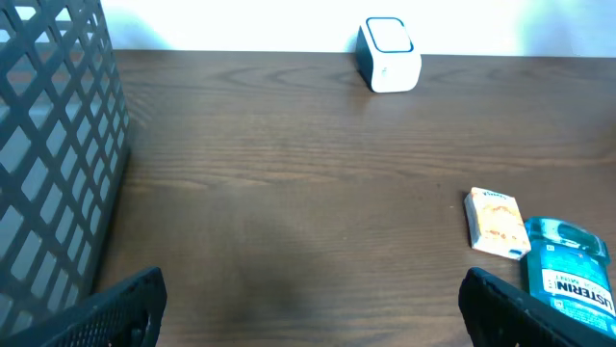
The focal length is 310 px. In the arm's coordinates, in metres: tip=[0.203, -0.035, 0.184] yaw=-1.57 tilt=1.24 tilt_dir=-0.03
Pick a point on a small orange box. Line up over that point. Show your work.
Small orange box: at (497, 224)
Spot straight below the gripper: below the image
Gap right in the image: about 0.218 m
Gap up in the image: about 0.154 m
Image right, in the arm's axes = (cos(yaw), sin(yaw)) = (cos(-1.57), sin(-1.57)) = (0.001, -1.000)
Image up, in the arm's axes = (-sin(yaw), cos(yaw)) = (1.000, 0.001)
Move = gap right * image right + gap up * image up = 0.218 * (0.001, -1.000) + 0.154 * (1.000, 0.001) = (0.154, -0.218) m
Target = tip + move = (0.203, -0.035) + (0.154, -0.218) = (0.357, -0.253) m
Distance to move = sqrt(0.154^2 + (-0.218)^2) = 0.267 m
Already lined up (within 0.02 m)? 0.267 >= 0.02, so no
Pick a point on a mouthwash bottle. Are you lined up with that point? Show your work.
Mouthwash bottle: at (570, 275)
Spot straight below the gripper: below the image
Gap right in the image: about 0.259 m
Gap up in the image: about 0.093 m
Image right, in the arm's axes = (cos(yaw), sin(yaw)) = (cos(-1.57), sin(-1.57)) = (0.001, -1.000)
Image up, in the arm's axes = (-sin(yaw), cos(yaw)) = (1.000, 0.001)
Move = gap right * image right + gap up * image up = 0.259 * (0.001, -1.000) + 0.093 * (1.000, 0.001) = (0.093, -0.259) m
Target = tip + move = (0.203, -0.035) + (0.093, -0.259) = (0.296, -0.294) m
Distance to move = sqrt(0.093^2 + (-0.259)^2) = 0.275 m
Lined up (within 0.02 m)? 0.275 >= 0.02, so no
